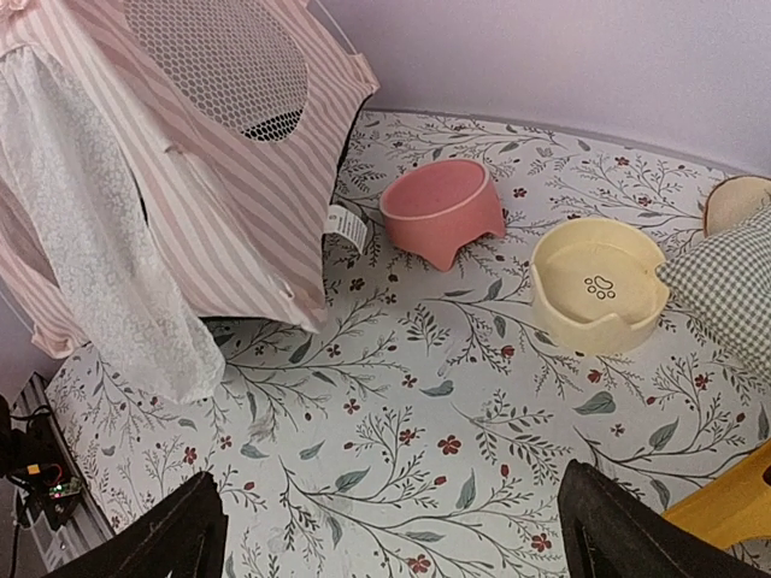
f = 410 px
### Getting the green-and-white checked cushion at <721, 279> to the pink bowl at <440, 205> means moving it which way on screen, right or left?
left

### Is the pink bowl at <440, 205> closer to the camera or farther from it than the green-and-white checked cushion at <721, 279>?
farther

